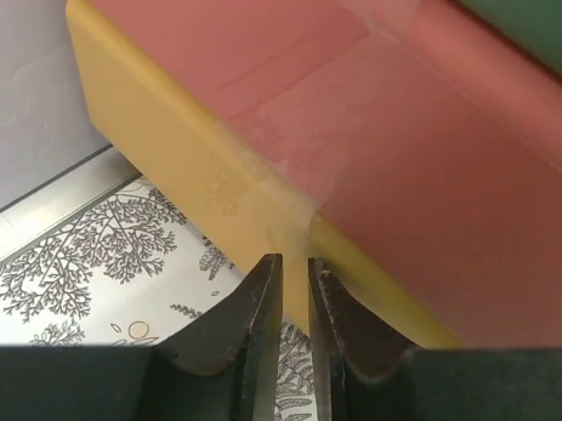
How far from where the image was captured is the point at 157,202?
8.63 inches

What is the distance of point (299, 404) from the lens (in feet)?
0.608

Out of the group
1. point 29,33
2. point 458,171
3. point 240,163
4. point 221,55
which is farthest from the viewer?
point 29,33

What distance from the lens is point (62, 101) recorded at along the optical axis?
0.206 meters

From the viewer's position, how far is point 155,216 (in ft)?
0.706

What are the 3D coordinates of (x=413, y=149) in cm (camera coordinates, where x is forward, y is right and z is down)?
(9.2, 2.6, -1.2)

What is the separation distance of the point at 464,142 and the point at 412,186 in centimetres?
1.8

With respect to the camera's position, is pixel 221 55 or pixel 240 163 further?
pixel 240 163

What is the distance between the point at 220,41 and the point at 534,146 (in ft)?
0.263

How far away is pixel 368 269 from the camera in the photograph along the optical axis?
0.128m

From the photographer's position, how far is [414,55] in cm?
8.0

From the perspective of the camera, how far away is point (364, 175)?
10.8cm

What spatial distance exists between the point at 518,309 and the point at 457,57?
5.4cm

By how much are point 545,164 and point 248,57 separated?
7.2 centimetres

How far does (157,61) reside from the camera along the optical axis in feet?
0.502

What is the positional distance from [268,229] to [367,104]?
72 millimetres

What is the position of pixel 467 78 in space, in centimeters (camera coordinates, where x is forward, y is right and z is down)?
(7.5, 3.0, -2.1)

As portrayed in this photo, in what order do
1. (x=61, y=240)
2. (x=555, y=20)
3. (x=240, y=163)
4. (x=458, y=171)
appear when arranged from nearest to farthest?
(x=555, y=20) < (x=458, y=171) < (x=240, y=163) < (x=61, y=240)

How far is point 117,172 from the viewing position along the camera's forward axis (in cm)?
23.5

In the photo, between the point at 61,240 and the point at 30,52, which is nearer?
the point at 30,52

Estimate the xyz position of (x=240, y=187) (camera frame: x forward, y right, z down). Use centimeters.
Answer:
(15.6, -1.3, -0.8)

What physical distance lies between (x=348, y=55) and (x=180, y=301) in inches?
5.39
